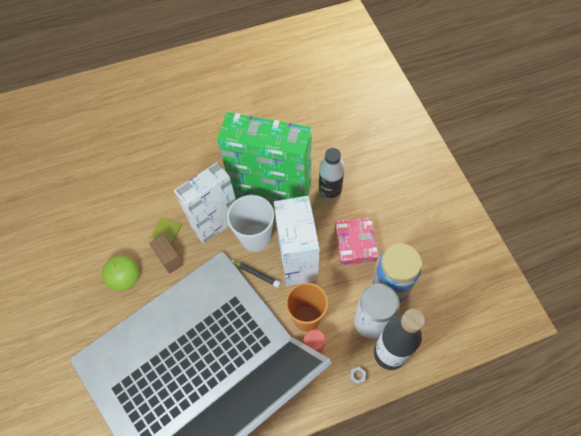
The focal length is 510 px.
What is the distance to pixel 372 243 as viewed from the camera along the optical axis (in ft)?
3.199

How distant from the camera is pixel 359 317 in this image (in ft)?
2.830

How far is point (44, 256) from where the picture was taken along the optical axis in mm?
1018

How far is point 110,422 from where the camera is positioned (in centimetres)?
86.4

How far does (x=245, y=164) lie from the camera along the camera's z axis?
3.071ft

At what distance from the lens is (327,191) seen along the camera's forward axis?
101.7 cm

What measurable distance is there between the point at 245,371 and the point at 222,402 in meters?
0.075

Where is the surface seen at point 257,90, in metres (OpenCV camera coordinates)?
(-0.077, -0.299, 1.190)

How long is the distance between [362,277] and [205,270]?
0.304 m

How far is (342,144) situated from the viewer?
43.92 inches

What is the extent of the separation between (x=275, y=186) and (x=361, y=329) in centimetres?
31.5

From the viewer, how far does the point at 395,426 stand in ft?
5.536

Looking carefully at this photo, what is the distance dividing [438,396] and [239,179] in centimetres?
117.8

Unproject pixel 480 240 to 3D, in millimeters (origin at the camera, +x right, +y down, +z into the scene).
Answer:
(382, 46, 1001)

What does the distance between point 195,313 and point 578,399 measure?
146.4cm

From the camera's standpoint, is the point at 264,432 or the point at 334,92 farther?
the point at 334,92

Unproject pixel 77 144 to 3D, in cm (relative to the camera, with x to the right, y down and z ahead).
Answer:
(-46.9, -16.1, 113.6)

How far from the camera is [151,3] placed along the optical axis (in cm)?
262.4

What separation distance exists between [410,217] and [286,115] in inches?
14.46
